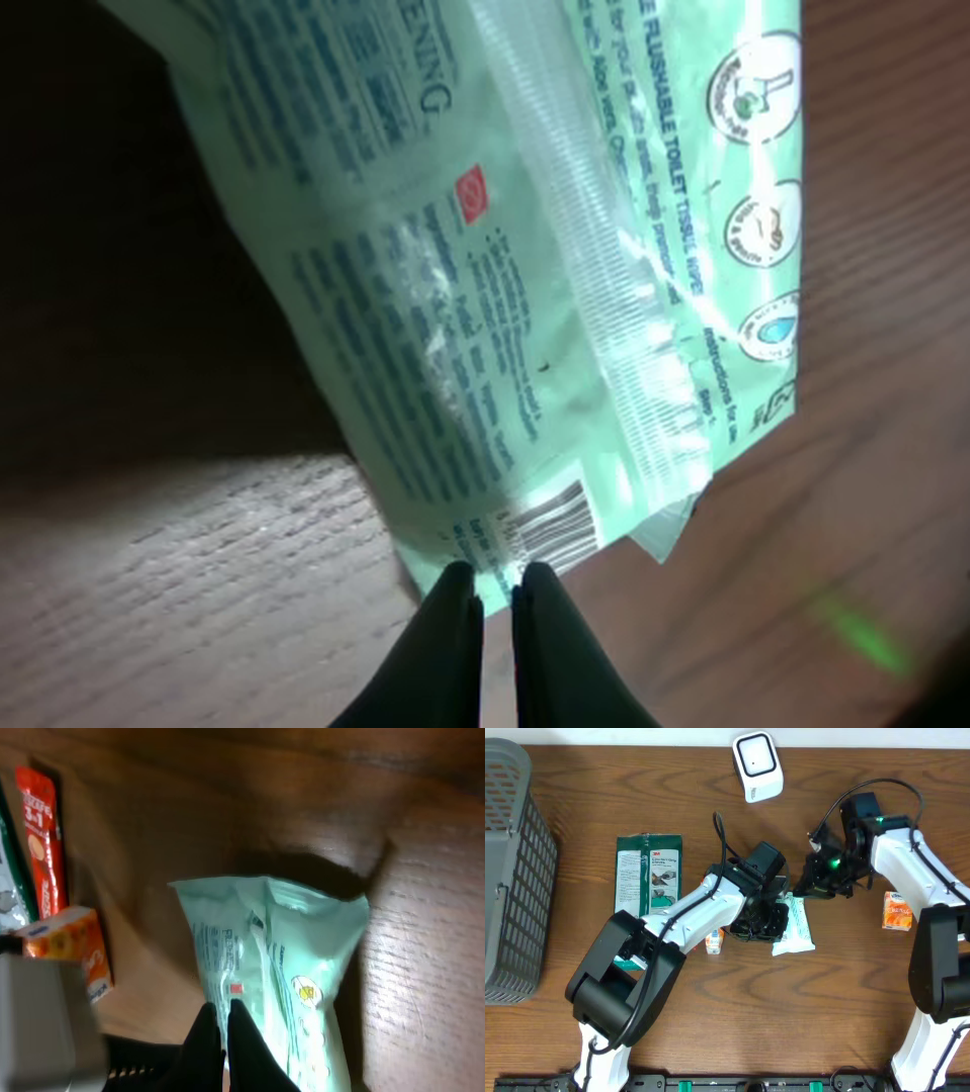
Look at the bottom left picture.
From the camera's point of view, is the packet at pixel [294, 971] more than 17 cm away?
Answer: No
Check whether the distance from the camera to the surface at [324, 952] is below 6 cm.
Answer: No
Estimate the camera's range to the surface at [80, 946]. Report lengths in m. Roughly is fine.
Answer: ~0.21 m
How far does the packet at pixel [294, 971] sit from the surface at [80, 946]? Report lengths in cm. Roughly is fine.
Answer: ~15 cm
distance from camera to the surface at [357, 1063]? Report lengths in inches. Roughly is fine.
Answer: ~6 in
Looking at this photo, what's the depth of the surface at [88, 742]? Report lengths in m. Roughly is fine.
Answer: ~0.16 m
